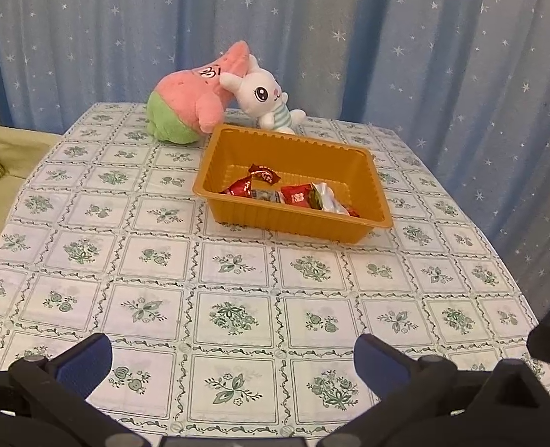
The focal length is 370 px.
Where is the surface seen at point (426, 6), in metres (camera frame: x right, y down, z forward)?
(0.397, -0.548, 0.765)

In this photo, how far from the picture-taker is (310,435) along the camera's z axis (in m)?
0.301

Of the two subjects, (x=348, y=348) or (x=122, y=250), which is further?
(x=122, y=250)

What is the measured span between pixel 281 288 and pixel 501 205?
90.1cm

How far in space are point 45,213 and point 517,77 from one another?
1136 millimetres

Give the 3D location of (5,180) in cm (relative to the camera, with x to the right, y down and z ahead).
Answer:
(-93.4, -16.6, 104.4)

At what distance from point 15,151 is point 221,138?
913 mm

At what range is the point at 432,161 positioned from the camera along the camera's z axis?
1.054 metres

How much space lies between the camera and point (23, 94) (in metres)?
1.082

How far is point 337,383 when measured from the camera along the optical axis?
35.0 centimetres

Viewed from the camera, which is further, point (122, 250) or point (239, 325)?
point (122, 250)

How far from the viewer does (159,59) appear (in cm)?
96.6

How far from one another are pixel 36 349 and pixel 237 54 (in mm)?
611

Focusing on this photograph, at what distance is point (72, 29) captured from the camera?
0.911 m

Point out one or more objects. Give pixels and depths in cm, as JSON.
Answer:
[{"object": "table", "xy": [234, 280], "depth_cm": 44.1}]

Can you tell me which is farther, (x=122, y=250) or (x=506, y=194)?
(x=506, y=194)

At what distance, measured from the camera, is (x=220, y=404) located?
1.023 ft

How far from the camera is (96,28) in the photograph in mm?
904
